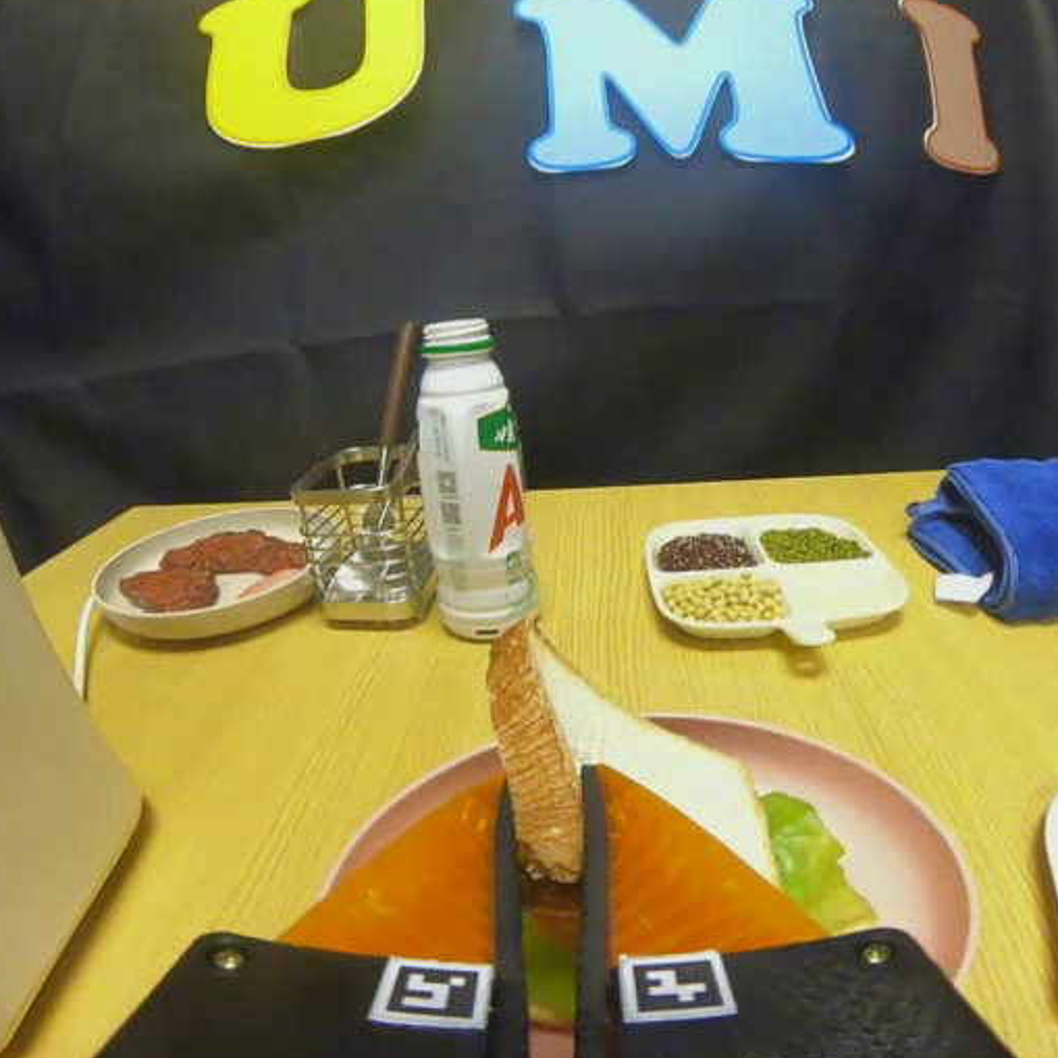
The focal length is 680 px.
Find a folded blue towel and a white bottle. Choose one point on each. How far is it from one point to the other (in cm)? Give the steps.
Folded blue towel: at (1056, 537), depth: about 35.3 cm
White bottle: at (472, 481), depth: about 38.0 cm
Difference in the image plane: about 37.1 cm
Depth difference = 38.0 - 35.3 = 2.7 cm
Total distance = sqrt(difference in the image plane^2 + depth difference^2) = sqrt(37.1^2 + 2.7^2) = 37.2 cm
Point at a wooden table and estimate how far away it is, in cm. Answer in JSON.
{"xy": [248, 738], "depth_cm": 32.5}
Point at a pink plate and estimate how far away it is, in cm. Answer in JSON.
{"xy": [903, 842], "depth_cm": 19.9}
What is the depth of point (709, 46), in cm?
59.7
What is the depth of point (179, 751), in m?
0.309
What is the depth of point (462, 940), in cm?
7.9
